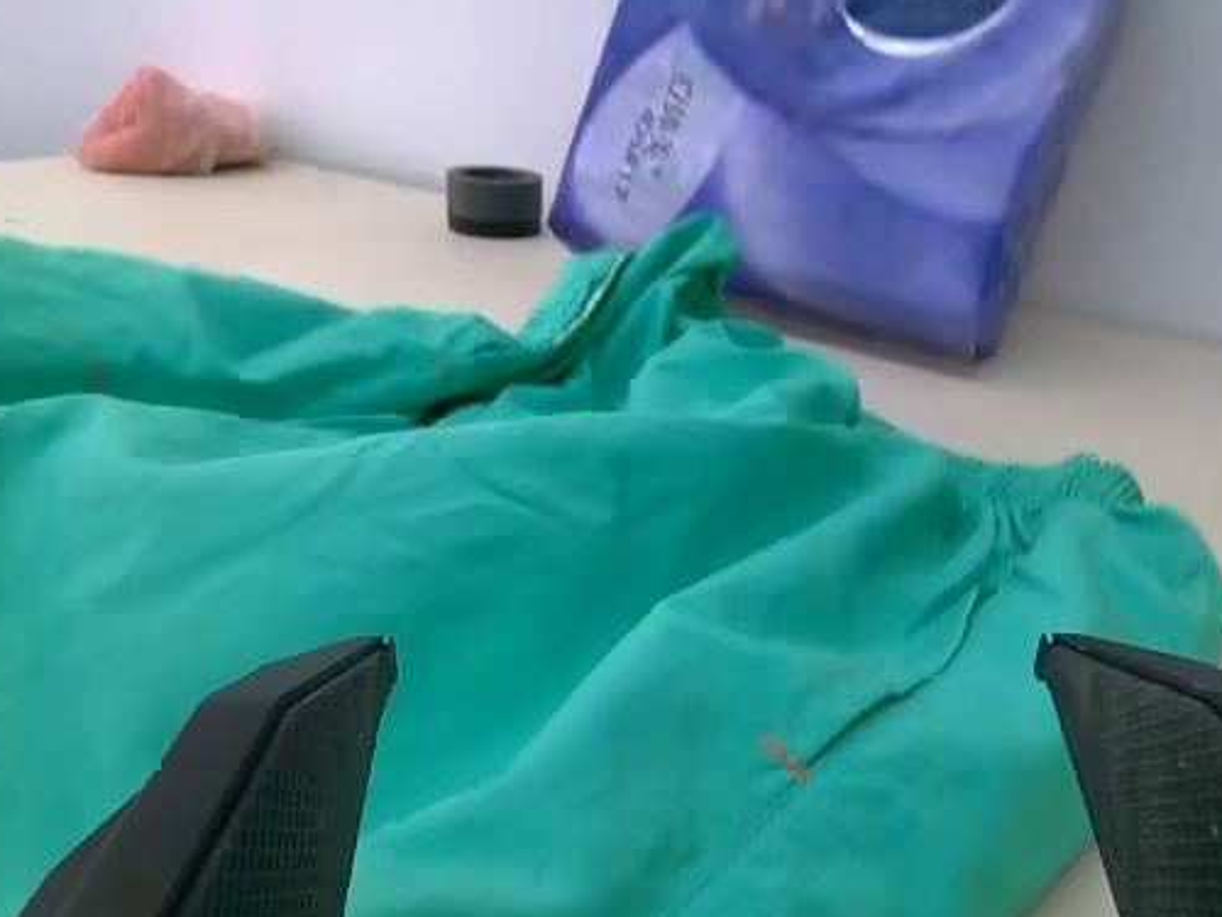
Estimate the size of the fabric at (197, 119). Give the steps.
Physical span ~ 11.6 cm
Endpoints: (94, 119), (257, 119)
Span in the image = 257 - 94 = 163 px
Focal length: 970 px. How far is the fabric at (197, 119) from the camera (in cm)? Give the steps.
Depth = focal length * physical span / span in the image = 970 * 11.6 / 163 = 69.0 cm
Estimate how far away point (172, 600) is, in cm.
19.9
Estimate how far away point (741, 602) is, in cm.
20.7
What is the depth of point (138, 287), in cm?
30.5
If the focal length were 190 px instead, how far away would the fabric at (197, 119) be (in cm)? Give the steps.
Depth = focal length * physical span / span in the image = 190 * 11.6 / 163 = 13.5 cm
